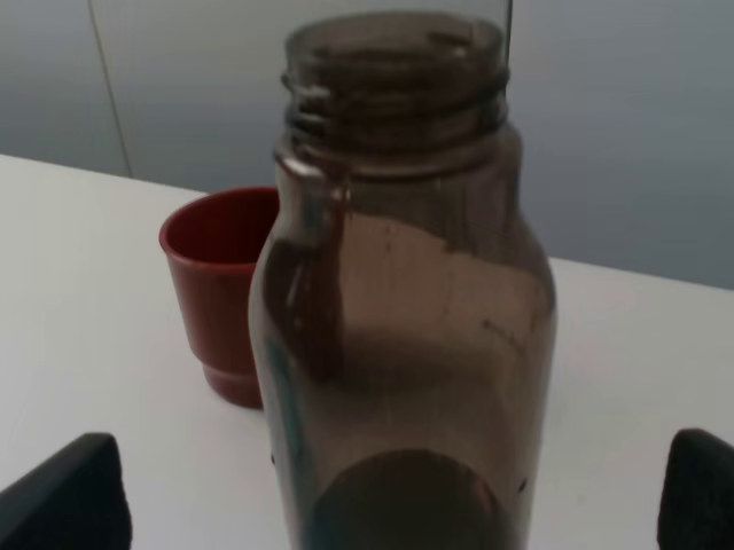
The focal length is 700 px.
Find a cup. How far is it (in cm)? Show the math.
Location: (212, 240)
Endpoints: (205, 377), (221, 193)
Apparent size = √((221 − 205)² + (377 − 193)²) = 185 px
Actual size ≈ 9.5 cm
Distance = focal length × actual size ÷ apparent size = 700 × 9.5 ÷ 185 = 35.9 cm
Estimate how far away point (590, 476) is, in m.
0.312
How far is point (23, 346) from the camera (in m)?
0.413
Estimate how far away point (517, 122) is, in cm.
53.6
